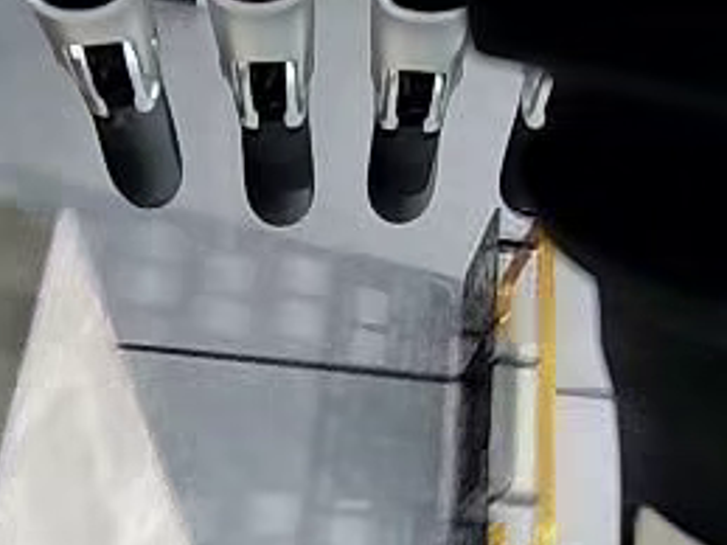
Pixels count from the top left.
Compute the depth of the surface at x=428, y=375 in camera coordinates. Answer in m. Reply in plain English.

0.763 m or so.

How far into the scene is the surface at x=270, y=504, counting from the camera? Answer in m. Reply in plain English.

That's 0.688 m.

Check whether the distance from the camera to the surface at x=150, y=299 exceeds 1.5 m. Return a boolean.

False

